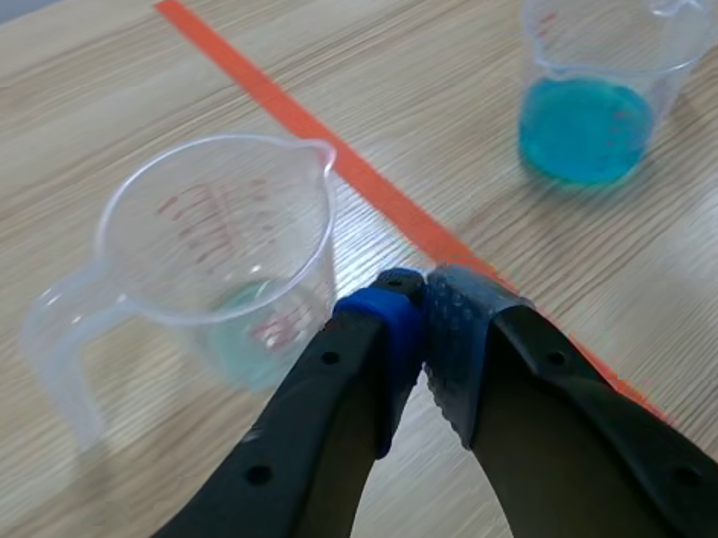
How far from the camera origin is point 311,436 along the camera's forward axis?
6.9 cm

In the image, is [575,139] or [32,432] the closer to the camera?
[32,432]

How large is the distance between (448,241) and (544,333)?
9.39 inches

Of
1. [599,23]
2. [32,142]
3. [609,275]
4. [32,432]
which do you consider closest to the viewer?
[32,432]

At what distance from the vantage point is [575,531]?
7.4 cm

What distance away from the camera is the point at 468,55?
0.424 m

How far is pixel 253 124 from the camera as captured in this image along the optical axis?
397 millimetres

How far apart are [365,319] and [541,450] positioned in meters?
0.034

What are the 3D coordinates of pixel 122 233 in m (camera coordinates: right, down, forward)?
(-0.095, -0.014, 0.243)

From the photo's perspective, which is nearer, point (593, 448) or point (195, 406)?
point (593, 448)

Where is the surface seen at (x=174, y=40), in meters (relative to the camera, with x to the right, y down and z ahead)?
(-0.141, -0.175, 0.460)

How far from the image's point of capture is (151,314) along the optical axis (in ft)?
0.711

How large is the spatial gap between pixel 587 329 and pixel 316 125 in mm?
212

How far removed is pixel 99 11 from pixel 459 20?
0.291 m

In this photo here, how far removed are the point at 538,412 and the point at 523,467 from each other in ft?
0.040

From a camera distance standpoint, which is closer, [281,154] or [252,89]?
[281,154]

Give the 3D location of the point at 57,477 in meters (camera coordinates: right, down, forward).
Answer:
(-0.135, 0.093, 0.270)

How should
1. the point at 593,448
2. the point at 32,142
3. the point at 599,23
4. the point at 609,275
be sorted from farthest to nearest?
the point at 32,142 → the point at 599,23 → the point at 609,275 → the point at 593,448

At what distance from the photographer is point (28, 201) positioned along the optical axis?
1.216ft

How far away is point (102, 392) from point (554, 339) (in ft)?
0.845

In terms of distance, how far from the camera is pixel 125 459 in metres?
0.272

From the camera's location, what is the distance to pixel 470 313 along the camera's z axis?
0.100 m

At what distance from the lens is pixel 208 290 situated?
313mm
